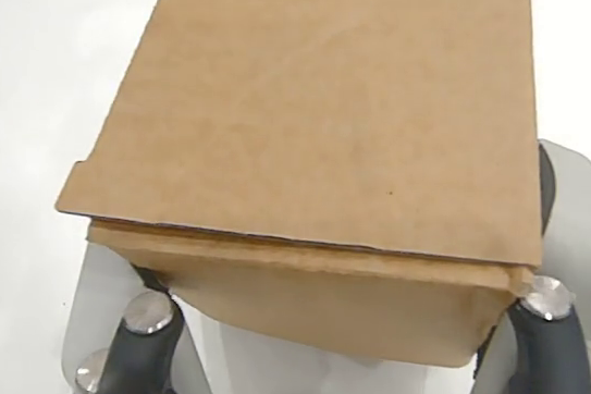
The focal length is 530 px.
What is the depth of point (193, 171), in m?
0.089
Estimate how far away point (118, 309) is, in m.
0.089
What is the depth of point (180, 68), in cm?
9.9
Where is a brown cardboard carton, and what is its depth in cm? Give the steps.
Location: (329, 98)
Edge pixels: (100, 132), (538, 145)
Apparent span = √((538 − 100)² + (145 − 132)²) = 438 px
Actual span ≈ 7.6 cm
Depth = focal length × actual span / apparent span = 530 × 7.6 / 438 = 9.2 cm
